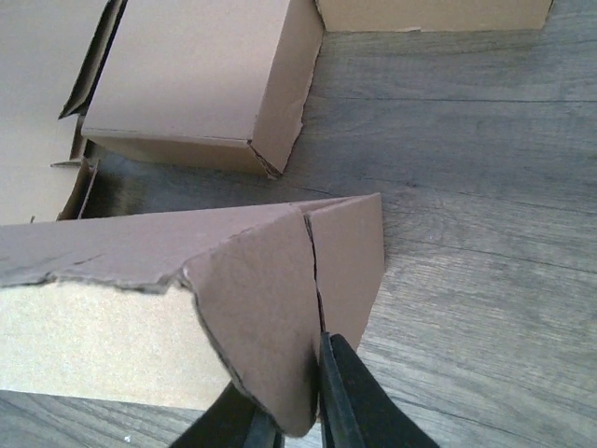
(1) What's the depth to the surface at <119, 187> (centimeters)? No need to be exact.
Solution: Estimated at 39 centimeters.
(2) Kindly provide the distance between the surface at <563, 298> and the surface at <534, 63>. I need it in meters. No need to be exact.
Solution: 0.18 meters
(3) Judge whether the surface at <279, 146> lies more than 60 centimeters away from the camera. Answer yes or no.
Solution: no
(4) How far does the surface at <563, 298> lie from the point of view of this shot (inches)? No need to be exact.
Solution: Somewhere near 9 inches.
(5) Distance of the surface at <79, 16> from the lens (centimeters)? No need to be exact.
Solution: Looks like 47 centimeters.
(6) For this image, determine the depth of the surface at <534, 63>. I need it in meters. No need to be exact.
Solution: Approximately 0.28 meters.
